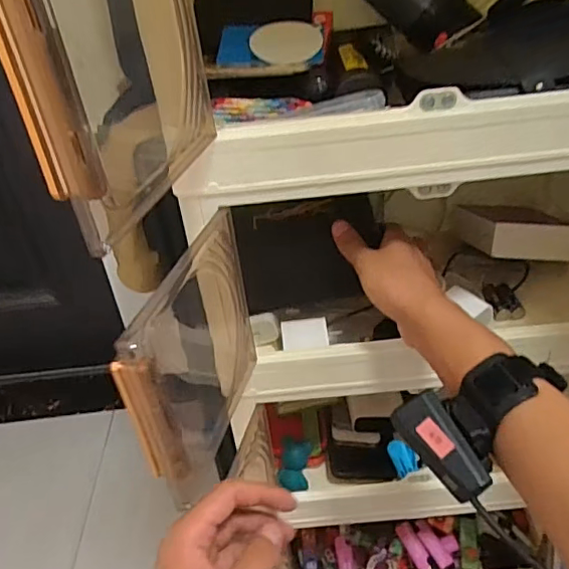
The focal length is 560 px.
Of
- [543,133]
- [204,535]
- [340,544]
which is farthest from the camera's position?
[340,544]

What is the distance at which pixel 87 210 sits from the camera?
0.246 meters

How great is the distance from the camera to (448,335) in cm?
37.6

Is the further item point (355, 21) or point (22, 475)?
point (22, 475)

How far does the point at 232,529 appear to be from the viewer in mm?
382

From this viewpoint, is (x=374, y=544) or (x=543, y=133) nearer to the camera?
(x=543, y=133)

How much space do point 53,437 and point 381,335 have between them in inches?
35.12

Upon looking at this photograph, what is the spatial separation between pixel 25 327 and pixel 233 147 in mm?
1367

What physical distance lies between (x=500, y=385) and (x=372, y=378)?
0.164 meters

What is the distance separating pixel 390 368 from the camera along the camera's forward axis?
49.4 centimetres

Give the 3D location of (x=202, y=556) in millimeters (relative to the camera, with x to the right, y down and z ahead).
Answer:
(-48, 161, 330)

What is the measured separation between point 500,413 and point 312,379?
0.192m

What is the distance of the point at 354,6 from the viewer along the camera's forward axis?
1.632 ft

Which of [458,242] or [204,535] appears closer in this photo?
[204,535]

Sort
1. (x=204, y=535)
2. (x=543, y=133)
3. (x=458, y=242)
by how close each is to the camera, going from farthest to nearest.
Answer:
(x=458, y=242)
(x=543, y=133)
(x=204, y=535)

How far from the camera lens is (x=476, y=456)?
348mm

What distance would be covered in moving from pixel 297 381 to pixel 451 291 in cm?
17.6

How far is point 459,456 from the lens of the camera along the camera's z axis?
1.146ft

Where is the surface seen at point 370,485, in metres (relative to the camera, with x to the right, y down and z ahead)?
(0.098, 0.229, 0.638)

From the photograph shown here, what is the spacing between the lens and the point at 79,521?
1073 millimetres

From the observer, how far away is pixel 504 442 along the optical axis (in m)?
0.343

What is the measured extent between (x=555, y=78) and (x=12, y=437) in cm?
116.4

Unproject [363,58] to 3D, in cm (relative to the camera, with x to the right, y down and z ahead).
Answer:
(6.4, -18.3, 45.4)
